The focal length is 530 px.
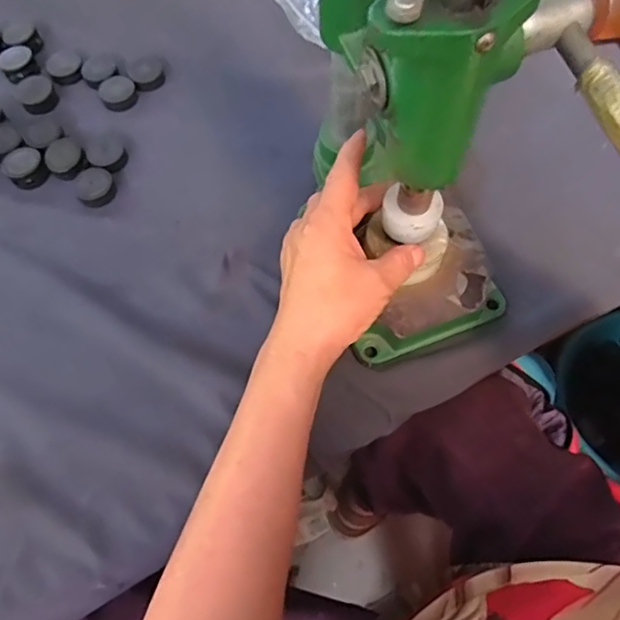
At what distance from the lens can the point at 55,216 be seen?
1.459 ft

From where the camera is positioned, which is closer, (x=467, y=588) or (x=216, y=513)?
(x=216, y=513)

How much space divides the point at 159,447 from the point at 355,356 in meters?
0.152

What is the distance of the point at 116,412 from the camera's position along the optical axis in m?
0.380

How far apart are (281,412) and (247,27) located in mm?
403

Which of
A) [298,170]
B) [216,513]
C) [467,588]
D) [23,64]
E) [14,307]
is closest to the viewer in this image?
[216,513]

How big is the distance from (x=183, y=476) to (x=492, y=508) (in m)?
0.237

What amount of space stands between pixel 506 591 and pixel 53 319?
366 millimetres

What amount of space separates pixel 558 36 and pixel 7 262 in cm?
41.8

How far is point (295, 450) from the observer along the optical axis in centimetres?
31.1

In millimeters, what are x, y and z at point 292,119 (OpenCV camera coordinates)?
(-16, -171, 478)

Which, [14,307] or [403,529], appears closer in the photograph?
[14,307]

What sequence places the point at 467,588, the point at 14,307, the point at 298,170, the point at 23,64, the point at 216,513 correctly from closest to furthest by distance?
the point at 216,513
the point at 467,588
the point at 14,307
the point at 298,170
the point at 23,64

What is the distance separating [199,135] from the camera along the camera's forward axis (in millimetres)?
482

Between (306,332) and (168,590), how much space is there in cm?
15.4

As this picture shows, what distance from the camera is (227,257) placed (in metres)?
0.430

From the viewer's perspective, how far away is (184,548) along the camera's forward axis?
11.29 inches

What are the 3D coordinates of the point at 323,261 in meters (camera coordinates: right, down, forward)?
(0.008, -0.029, 0.318)

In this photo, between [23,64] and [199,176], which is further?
[23,64]

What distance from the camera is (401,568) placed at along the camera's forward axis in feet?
2.496

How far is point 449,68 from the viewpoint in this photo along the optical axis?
0.237m

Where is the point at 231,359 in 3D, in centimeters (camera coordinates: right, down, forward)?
(-5.7, 3.7, 39.1)

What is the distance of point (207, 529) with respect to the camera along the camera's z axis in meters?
0.286
